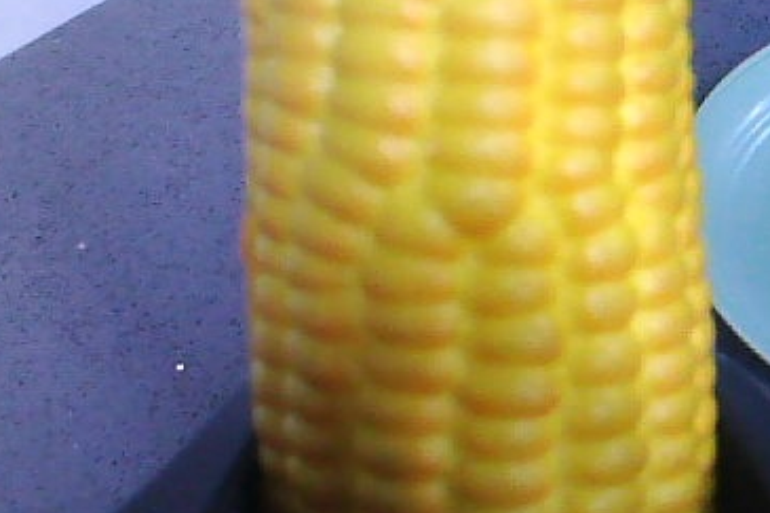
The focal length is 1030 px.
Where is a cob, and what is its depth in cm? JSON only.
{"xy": [479, 319], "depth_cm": 8.7}
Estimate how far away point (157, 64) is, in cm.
54.1
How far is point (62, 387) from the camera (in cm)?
42.2
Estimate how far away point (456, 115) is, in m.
0.085
